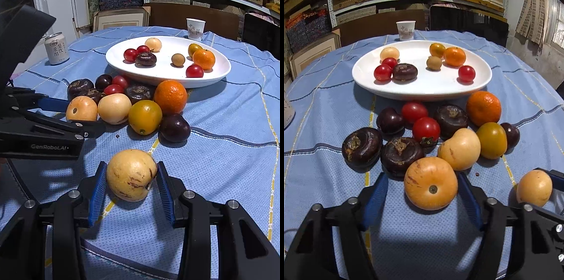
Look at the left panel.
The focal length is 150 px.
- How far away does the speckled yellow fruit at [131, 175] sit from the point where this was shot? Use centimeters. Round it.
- Estimated at 10 centimeters.
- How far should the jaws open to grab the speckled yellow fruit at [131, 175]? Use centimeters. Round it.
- About 4 centimeters.
